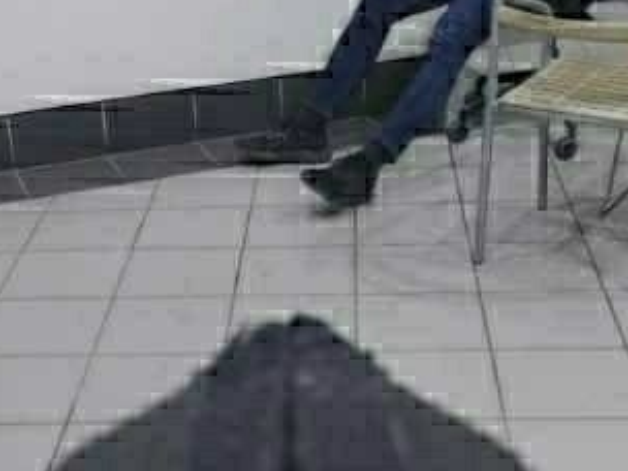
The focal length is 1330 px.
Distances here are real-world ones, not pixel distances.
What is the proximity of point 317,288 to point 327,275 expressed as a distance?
0.064m

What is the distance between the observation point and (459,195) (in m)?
3.286

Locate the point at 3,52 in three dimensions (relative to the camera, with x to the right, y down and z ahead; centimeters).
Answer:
(-79.2, -46.7, 345.2)

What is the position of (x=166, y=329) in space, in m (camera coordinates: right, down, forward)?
(-0.298, 0.191, 2.720)

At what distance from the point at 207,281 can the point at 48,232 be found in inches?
20.17

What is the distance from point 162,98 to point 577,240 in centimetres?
122.9

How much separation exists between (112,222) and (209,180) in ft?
1.031

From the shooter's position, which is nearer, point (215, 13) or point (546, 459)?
point (546, 459)

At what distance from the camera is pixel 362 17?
3.268 meters

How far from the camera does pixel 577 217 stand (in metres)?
3.129

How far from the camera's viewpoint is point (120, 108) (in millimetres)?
3593

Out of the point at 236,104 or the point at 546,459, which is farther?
the point at 236,104

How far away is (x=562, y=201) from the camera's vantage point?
3.220m

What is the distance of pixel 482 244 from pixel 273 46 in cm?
103.2

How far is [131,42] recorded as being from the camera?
11.606ft

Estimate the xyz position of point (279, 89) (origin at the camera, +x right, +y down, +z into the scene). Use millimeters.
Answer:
(-93, -400, 3704)

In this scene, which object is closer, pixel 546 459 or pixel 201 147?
pixel 546 459

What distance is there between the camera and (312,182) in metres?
3.171

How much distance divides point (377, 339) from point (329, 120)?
111.1 cm

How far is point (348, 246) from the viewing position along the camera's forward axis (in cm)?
304.1

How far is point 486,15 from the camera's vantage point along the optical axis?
9.870 ft
